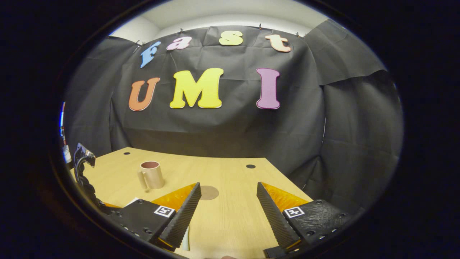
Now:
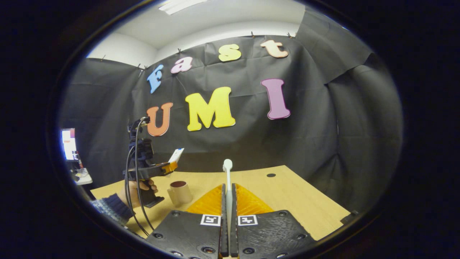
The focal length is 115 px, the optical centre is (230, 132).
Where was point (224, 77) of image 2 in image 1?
[219, 59]
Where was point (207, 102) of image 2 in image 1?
[195, 80]
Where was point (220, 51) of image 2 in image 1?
[222, 35]
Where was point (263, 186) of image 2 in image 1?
[241, 176]
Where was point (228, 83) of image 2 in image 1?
[221, 66]
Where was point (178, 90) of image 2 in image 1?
[168, 66]
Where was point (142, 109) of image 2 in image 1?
[128, 82]
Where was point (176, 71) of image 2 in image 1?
[172, 48]
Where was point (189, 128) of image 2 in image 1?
[171, 105]
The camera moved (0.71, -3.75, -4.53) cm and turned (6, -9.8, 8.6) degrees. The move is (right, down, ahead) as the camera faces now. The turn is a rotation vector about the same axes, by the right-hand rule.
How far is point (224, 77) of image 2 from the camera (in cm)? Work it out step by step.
Same point in image 1: (219, 59)
Lens distortion: too large to triangulate
Depth: about 80.4 cm
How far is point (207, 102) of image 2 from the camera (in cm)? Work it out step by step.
Same point in image 1: (195, 80)
Lens distortion: too large to triangulate
Depth: about 81.8 cm
